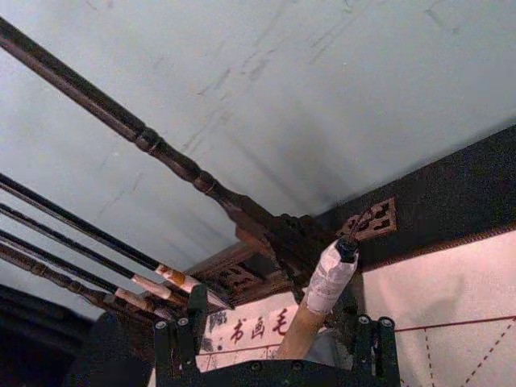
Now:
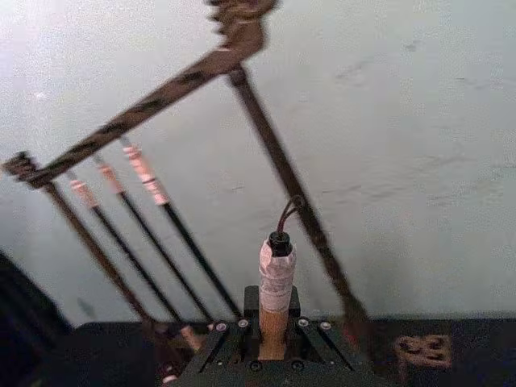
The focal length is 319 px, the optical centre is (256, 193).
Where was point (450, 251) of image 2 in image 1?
[360, 104]
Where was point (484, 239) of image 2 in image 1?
[387, 73]
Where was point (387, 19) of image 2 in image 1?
out of view
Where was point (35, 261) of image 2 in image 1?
[24, 279]
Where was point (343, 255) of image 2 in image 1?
[262, 156]
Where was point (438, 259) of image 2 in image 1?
[353, 118]
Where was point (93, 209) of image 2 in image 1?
out of view
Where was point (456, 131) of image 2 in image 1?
out of view
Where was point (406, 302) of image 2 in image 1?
[347, 181]
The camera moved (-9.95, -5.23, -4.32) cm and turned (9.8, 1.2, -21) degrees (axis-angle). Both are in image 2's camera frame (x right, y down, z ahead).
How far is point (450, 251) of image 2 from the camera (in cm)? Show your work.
In image 1: (360, 104)
Lens distortion: small
Without the rotation = (360, 104) rotated by (-9.8, -1.2, 21) degrees = (365, 200)
Parallax in x = 365 - 450 = -85 px
Pixels from centre = 365 - 256 = 109 px
Depth = (focal length * move right - pixels from centre * move ahead) / parallax = (319 * (-9.95) - 109 * (-4.32)) / (-85) = (-3174.05 - (-470.88)) / (-85) = -2703.17 / (-85) = 31.8 cm
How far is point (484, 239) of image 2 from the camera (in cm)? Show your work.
In image 1: (387, 73)
Lens distortion: small
Without the rotation = (387, 73) rotated by (-9.8, -1.2, 21) degrees = (398, 182)
Parallax in x = 398 - 484 = -86 px
Pixels from centre = 398 - 256 = 142 px
Depth = (focal length * move right - pixels from centre * move ahead) / parallax = (319 * (-9.95) - 142 * (-4.32)) / (-86) = (-3174.05 - (-613.44)) / (-86) = -2560.61 / (-86) = 29.8 cm
